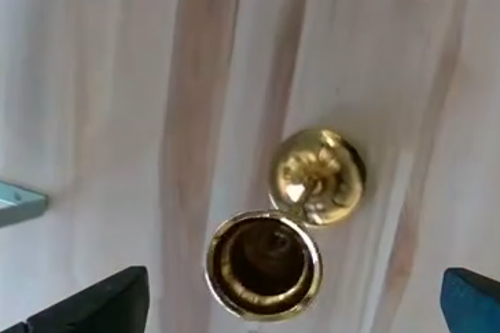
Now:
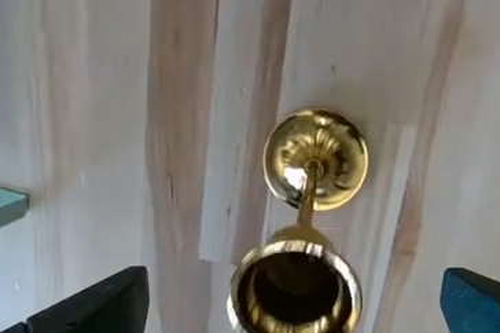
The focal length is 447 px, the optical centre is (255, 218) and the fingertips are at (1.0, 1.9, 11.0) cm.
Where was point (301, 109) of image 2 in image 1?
[305, 128]
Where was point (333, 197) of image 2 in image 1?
[331, 212]
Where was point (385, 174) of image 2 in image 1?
[382, 194]
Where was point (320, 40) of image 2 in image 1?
[326, 66]
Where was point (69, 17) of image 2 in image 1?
[100, 39]
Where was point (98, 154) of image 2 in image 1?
[114, 163]
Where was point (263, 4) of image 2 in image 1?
[275, 31]
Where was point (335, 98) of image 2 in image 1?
[338, 120]
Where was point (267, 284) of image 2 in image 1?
[245, 260]
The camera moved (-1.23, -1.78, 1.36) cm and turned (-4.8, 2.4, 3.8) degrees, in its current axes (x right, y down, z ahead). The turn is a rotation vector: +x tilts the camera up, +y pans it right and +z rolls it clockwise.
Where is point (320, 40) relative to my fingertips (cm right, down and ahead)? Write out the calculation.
Match in image 1: (326, 66)
Lens distortion: small
Corrected for the turn = (326, 66) rotated by (4.8, -2.4, -3.8) degrees = (297, 20)
Parallax in x = 297 - 320 = -23 px
Pixels from centre = 297 - 255 = 42 px
Depth = (focal length * move right - pixels from centre * move ahead) / parallax = (447 * (-1.23) - 42 * 1.36) / (-23) = (-549.81 - 57.12) / (-23) = -606.93 / (-23) = 26.4 cm
Right of the camera = (x - centre x) * depth / focal length = (320 - 255) * 26.4 / 447 = 3.8 cm
Down from the camera = (y - centre y) * depth / focal length = (40 - 218) * 26.4 / 447 = -10.5 cm
Offset = (right, down, depth) - fingertips = (3.8, -10.5, 26.4) - (1.0, 1.9, 11.0) = (2.8, -12.4, 15.4) cm
Would the fingertips close on that exact spot? no
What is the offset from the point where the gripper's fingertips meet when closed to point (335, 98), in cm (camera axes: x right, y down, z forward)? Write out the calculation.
Match in image 1: (338, 120)
Lens distortion: small
Corrected for the turn = (338, 120) rotated by (4.8, -2.4, -3.8) degrees = (312, 76)
Parallax in x = 312 - 335 = -23 px
Pixels from centre = 312 - 255 = 57 px
Depth = (focal length * move right - pixels from centre * move ahead) / parallax = (447 * (-1.23) - 57 * 1.36) / (-23) = (-549.81 - 77.52) / (-23) = -627.33 / (-23) = 27.3 cm
Right of the camera = (x - centre x) * depth / focal length = (335 - 255) * 27.3 / 447 = 4.9 cm
Down from the camera = (y - centre y) * depth / focal length = (98 - 218) * 27.3 / 447 = -7.3 cm
Offset = (right, down, depth) - fingertips = (4.9, -7.3, 27.3) - (1.0, 1.9, 11.0) = (3.9, -9.2, 16.3) cm
Would the fingertips close on that exact spot? no
